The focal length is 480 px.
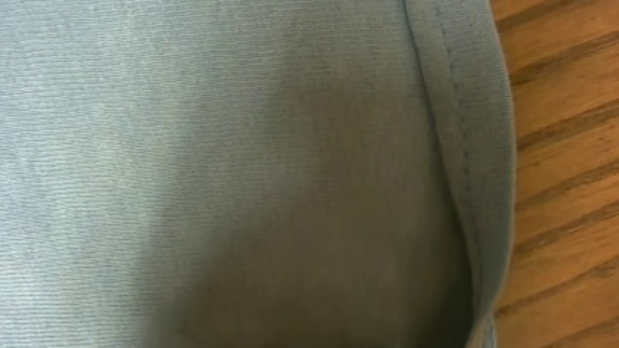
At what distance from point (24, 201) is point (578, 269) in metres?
0.108

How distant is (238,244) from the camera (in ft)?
0.299

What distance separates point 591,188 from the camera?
0.090 metres

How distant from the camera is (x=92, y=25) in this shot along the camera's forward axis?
85 mm

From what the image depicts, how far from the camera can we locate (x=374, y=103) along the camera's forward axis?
0.285 feet

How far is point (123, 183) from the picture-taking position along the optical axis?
9.0cm

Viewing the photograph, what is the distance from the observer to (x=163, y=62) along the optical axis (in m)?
0.086

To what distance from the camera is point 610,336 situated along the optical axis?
3.72 inches

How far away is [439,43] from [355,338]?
58mm

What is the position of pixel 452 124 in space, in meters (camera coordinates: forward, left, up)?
(0.087, -0.026, 0.009)

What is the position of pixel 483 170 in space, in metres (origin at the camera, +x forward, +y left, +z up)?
(0.087, -0.032, 0.001)

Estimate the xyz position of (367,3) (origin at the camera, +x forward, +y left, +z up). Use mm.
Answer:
(85, -10, 30)

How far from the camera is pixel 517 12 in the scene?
8.7 cm

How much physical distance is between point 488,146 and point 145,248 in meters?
0.067

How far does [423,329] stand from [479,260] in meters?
0.018

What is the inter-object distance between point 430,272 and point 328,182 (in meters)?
0.026

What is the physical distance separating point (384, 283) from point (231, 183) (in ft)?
0.115

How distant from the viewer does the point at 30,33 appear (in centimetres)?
8.6
